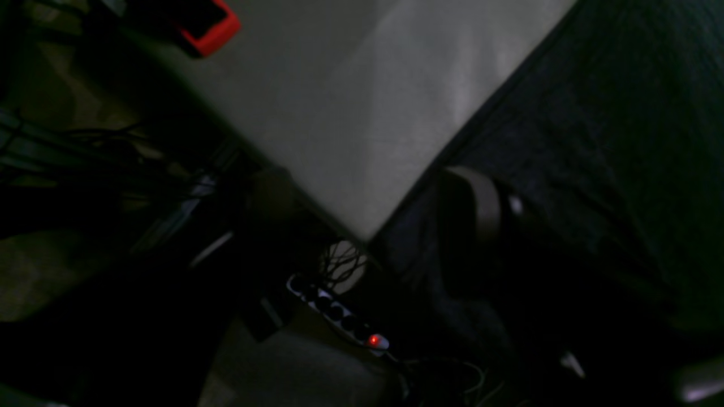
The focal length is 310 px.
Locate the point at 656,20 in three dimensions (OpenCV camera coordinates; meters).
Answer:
(0.181, -0.117, 0.189)

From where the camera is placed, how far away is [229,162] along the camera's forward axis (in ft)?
2.97

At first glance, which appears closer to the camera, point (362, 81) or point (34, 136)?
point (362, 81)

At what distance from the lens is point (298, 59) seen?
0.17 metres

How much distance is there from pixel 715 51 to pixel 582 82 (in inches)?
3.84

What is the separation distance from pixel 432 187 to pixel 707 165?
0.17 m

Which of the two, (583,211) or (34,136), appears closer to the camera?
(583,211)

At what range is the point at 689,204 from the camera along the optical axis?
0.17m

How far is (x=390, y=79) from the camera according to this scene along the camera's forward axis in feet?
0.57

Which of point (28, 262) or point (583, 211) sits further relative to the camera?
point (28, 262)

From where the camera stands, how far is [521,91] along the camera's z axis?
0.579 ft

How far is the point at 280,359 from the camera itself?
0.87 meters

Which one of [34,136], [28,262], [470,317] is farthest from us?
[28,262]

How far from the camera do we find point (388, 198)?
0.17 meters

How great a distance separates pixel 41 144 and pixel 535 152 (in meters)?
0.59

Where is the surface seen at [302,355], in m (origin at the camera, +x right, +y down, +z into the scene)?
(-0.187, 0.424, 0.872)

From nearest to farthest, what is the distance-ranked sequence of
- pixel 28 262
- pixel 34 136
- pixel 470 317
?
pixel 470 317, pixel 34 136, pixel 28 262

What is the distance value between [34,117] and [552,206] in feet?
4.41

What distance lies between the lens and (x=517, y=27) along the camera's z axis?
0.602ft

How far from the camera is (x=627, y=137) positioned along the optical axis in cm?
17.5

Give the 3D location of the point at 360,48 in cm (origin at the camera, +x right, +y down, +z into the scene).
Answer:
(-0.4, -9.1, 17.6)

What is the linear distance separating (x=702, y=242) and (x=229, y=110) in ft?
0.90

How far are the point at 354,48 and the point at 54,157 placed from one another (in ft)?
1.72
